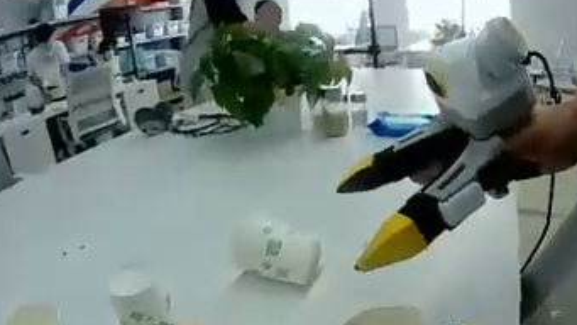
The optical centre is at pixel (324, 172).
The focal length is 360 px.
### With axes x right, y down, z forward, give the vector in inches that goes from the camera to the potted plant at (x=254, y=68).
[-5.9, -8.4, 30.4]

### What are the camera-frame x, y, z coordinates of the white paper cup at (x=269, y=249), in inches? The axes are x right, y down, z forward.
[-2.2, 3.6, 14.8]

